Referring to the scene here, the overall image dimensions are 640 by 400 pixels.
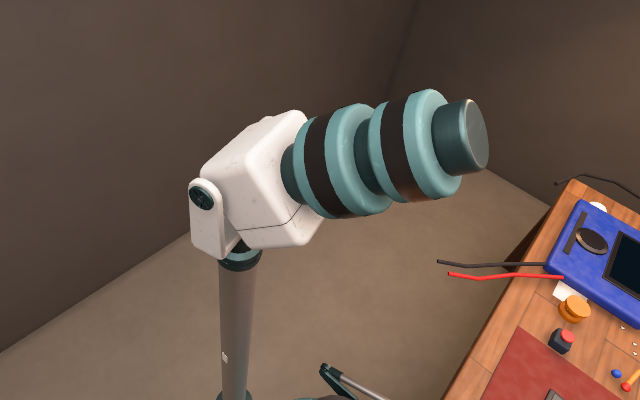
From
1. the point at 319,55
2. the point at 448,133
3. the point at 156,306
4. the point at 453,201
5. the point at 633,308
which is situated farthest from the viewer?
the point at 453,201

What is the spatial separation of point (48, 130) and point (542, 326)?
1.918 metres

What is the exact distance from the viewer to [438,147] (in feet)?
0.888

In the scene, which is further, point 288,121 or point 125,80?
point 125,80

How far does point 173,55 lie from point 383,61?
1.975m

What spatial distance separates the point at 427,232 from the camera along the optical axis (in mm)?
2759

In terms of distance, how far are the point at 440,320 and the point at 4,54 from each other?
2.259 metres

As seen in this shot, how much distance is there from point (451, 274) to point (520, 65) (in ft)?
6.371

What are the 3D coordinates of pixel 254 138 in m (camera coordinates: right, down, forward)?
(-0.059, -0.055, 0.364)

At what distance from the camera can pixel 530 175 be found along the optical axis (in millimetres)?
3140

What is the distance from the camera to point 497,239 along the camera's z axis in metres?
2.823

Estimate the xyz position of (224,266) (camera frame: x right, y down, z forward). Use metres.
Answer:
(-0.118, 0.082, 0.499)

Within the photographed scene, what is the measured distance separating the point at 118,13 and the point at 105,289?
54.85 inches

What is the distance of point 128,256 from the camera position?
7.009 ft

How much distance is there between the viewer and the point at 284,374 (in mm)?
1966

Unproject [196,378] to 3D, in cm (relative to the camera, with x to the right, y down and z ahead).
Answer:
(-57.6, 83.3, 188.9)

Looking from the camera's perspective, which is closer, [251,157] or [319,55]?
[251,157]

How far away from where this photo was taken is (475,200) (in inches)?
120.61

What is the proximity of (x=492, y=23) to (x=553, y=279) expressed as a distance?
1911 mm

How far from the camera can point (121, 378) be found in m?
1.837

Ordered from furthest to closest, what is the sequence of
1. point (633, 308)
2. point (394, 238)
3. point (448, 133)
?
point (394, 238)
point (633, 308)
point (448, 133)

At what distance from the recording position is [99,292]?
2.093 metres

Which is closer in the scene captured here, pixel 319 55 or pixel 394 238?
pixel 319 55
